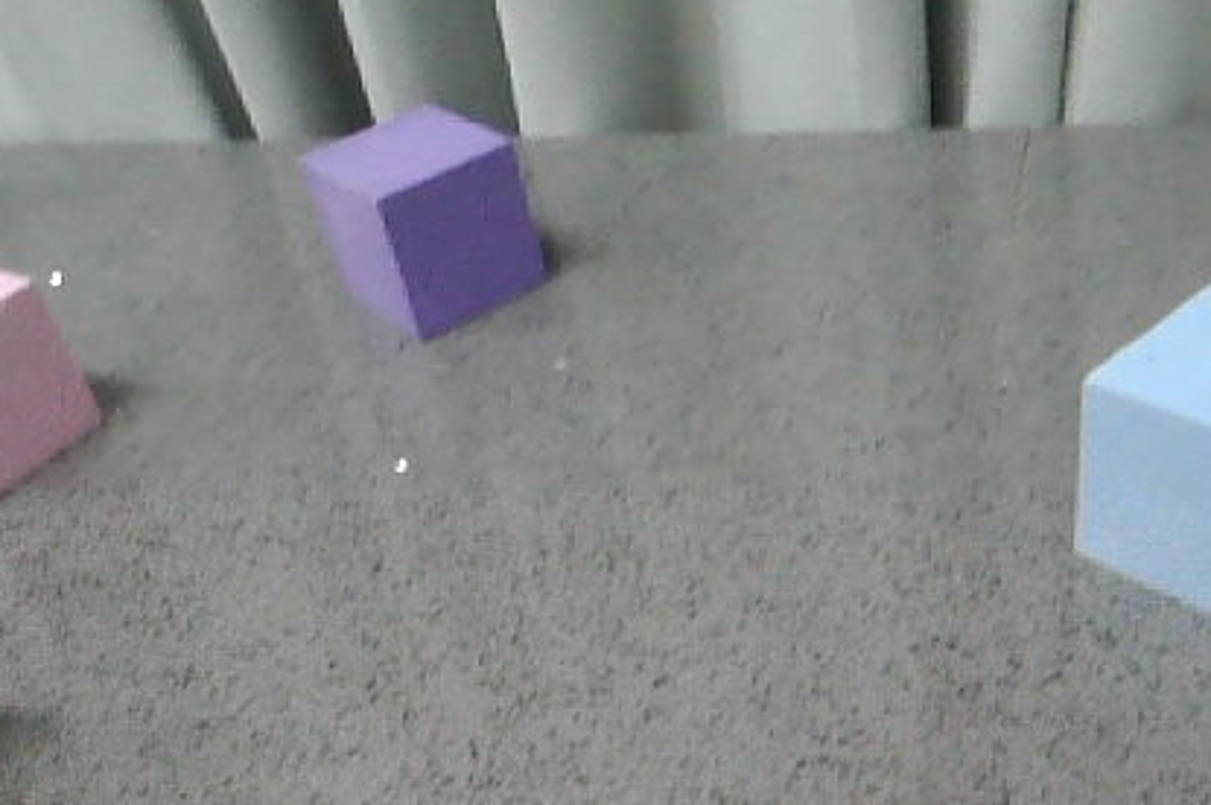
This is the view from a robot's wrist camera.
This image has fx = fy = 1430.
The lilac cube at column 421, row 202 is approximately 8 centimeters in width.
